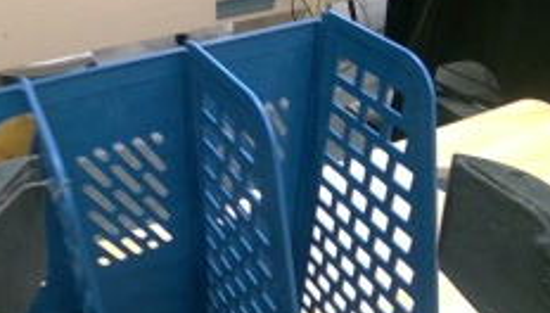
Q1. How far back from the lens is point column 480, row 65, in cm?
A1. 190.3

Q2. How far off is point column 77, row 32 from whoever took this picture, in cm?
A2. 143.5

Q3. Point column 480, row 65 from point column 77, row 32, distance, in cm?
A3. 135.4

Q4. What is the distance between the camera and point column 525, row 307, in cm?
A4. 8.4

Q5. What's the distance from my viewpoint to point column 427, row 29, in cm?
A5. 168.3

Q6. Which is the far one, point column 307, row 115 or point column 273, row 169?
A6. point column 307, row 115

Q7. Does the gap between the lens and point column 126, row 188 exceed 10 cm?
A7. Yes.

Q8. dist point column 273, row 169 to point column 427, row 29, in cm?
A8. 159.4

